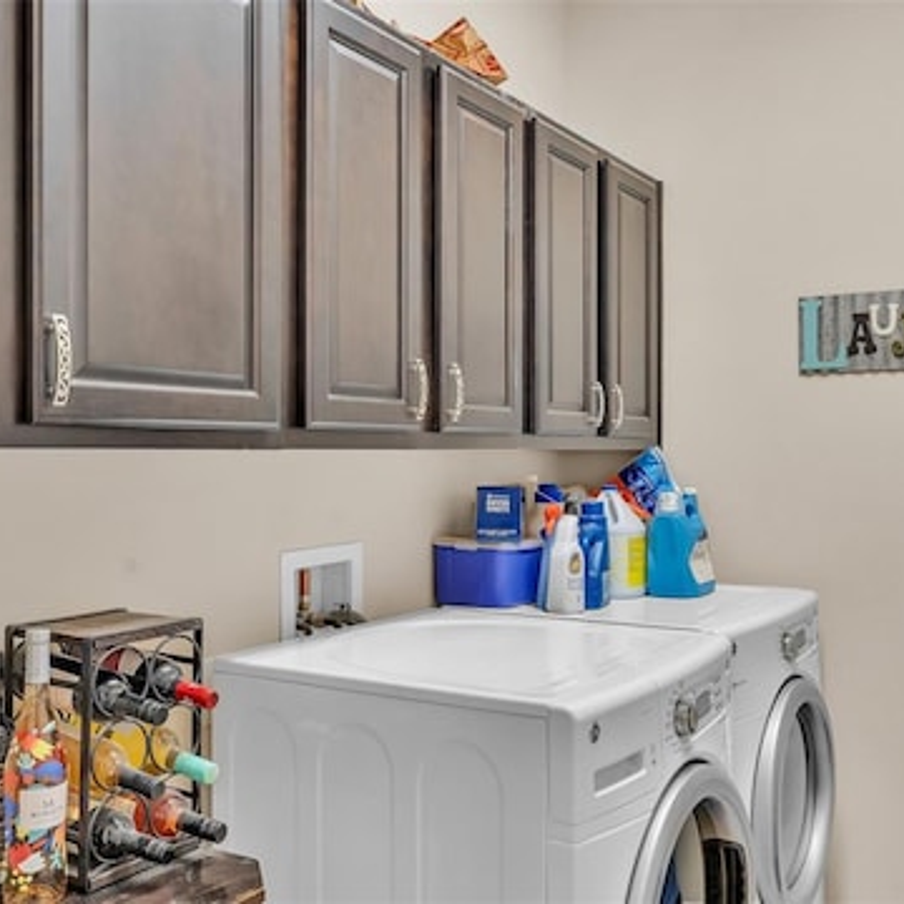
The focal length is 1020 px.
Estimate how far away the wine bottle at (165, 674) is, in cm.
140.9
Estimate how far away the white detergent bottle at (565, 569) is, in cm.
229.9
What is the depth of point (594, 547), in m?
2.395
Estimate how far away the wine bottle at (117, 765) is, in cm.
136.5
